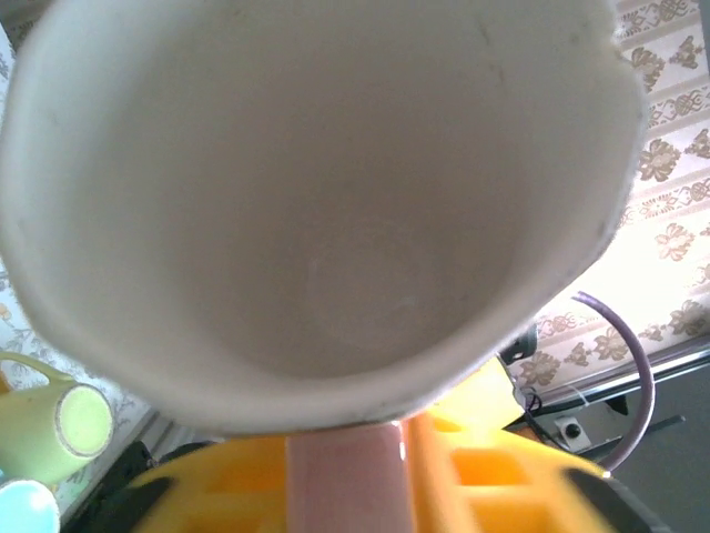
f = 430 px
Input: Is pixel (109, 393) nearer the camera than pixel (575, 366), or is it the reverse?
Output: pixel (109, 393)
Input: I want to know how far pixel (382, 74) is from the camera. In cm, please.
Output: 8.7cm
Input: Estimate the camera's range to pixel (230, 64). In cm, please.
Output: 8.4cm
Input: How far does pixel (85, 210) lie from the point of view of this shot in cm?
Output: 6.7cm
Input: How far does pixel (215, 19) lie from the point of view of this shot in cm?
Output: 7.8cm
Input: Less than 20cm from the camera: is that where pixel (280, 131) is? (yes/no)
Output: yes
